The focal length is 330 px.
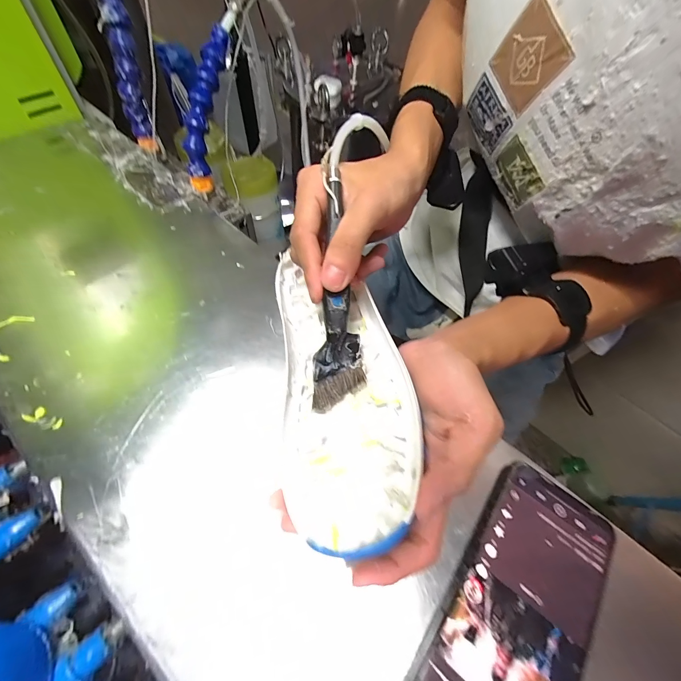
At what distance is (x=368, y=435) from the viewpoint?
20.6cm

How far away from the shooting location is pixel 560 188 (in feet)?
0.770

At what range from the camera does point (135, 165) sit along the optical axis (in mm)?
386

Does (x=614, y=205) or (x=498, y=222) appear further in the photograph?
(x=498, y=222)

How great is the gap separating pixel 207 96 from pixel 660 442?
3.968 feet

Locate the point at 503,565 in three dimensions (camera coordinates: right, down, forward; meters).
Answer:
(0.098, 0.135, 0.197)

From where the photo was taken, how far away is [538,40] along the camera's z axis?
197mm

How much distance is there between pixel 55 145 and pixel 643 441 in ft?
4.481

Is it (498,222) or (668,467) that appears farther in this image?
(668,467)

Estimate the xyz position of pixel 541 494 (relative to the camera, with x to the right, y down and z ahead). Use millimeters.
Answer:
(136, 104, 221)

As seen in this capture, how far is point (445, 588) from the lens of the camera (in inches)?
7.79

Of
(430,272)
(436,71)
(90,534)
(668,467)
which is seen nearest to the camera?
(90,534)

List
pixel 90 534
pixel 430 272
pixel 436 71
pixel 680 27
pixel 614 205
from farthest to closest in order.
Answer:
pixel 430 272
pixel 436 71
pixel 614 205
pixel 90 534
pixel 680 27

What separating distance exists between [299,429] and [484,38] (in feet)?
0.959

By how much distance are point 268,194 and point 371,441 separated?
0.394m

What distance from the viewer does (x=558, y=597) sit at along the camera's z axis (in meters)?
0.192

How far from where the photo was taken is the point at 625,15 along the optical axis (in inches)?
6.33

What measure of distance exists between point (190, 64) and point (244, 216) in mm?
1807

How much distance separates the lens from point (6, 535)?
0.229 metres

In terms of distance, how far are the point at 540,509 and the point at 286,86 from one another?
0.986m

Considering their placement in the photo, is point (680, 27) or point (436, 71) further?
point (436, 71)

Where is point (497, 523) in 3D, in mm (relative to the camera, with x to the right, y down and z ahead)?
(100, 117, 209)

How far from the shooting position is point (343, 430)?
0.212m
